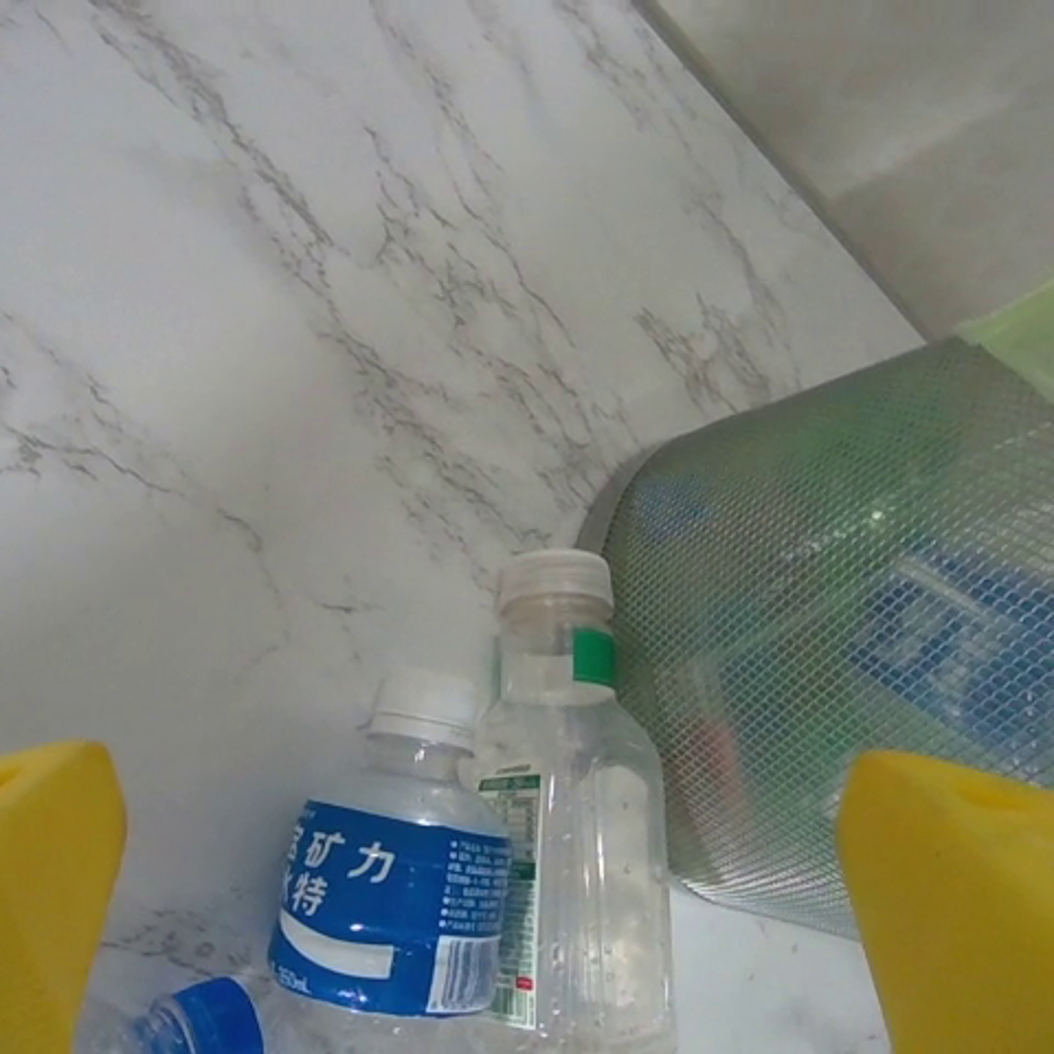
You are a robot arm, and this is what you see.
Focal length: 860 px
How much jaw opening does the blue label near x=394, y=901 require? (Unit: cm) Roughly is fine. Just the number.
6
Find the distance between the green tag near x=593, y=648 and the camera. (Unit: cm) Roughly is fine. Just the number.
29
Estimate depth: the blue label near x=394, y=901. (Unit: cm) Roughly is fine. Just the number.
22
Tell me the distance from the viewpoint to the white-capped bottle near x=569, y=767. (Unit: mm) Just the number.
271
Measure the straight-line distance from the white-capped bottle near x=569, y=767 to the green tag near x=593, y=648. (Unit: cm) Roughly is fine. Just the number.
4
